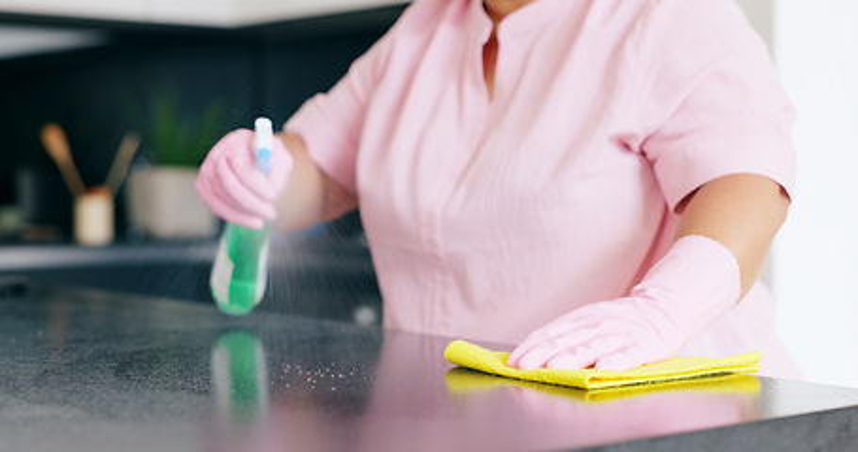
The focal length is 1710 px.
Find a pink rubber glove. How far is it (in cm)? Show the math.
Position in the image: (642, 315)
Edge pixels: (511, 366), (738, 268)
Span in pixels = sqrt((738 - 511)^2 + (366 - 268)^2) = 247 px
Actual span: about 23.1 cm
Distance = focal length * actual span / span in pixels = 1710 * 23.1 / 247 = 159.9 cm
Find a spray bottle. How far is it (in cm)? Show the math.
Position in the image: (244, 247)
Edge pixels: (232, 313), (266, 119)
Span in pixels = sqrt((266 - 232)^2 + (313 - 119)^2) = 197 px
Actual span: about 23.2 cm
Distance = focal length * actual span / span in pixels = 1710 * 23.2 / 197 = 201.4 cm
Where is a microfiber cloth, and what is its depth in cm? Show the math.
Position in the image: (594, 375)
Edge pixels: (444, 356), (753, 371)
Span in pixels = sqrt((753 - 444)^2 + (371 - 356)^2) = 309 px
Actual span: about 27.8 cm
Distance = focal length * actual span / span in pixels = 1710 * 27.8 / 309 = 153.8 cm
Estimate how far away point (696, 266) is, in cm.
167.1
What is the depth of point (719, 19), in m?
1.88
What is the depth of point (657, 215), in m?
1.93
